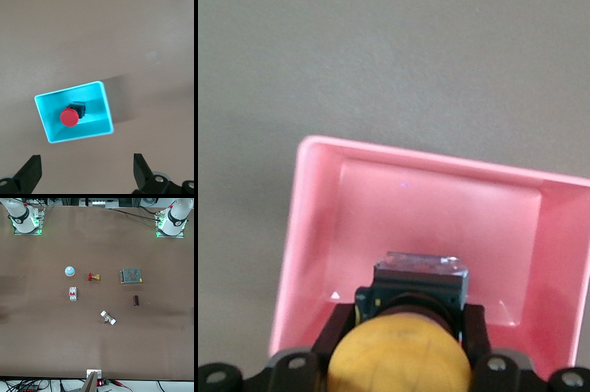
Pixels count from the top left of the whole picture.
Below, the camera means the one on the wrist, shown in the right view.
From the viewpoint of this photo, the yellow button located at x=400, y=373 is 113 mm away.
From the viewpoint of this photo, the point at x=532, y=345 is 245 mm away.
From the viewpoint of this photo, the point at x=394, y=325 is 118 mm away.
